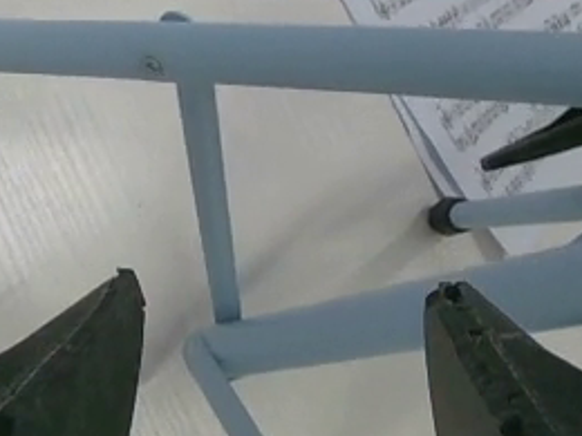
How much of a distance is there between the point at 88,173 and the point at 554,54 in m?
0.22

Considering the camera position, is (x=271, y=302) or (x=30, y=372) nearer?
(x=30, y=372)

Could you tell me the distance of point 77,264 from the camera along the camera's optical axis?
321 millimetres

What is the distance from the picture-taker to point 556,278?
0.584 ft

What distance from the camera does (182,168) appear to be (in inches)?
14.11

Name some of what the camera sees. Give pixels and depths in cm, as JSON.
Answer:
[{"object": "leg braces", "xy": [207, 171], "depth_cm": 23.9}]

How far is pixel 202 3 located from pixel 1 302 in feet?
0.52

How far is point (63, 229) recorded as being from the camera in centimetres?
32.1

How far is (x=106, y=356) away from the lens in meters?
0.13

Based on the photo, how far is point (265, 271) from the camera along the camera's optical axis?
37.3cm

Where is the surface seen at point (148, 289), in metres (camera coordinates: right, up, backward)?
(-0.054, -0.027, -0.338)

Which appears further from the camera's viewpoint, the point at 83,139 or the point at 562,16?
the point at 562,16

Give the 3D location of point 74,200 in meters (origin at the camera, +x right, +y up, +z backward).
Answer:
(-0.079, 0.007, -0.326)

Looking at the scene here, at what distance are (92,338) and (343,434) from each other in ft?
0.91

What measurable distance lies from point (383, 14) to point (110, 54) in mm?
289

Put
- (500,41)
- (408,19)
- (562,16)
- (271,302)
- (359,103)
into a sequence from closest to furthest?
(500,41) → (271,302) → (359,103) → (408,19) → (562,16)

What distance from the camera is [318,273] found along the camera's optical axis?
15.42 inches

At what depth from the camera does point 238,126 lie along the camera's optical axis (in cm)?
38.2
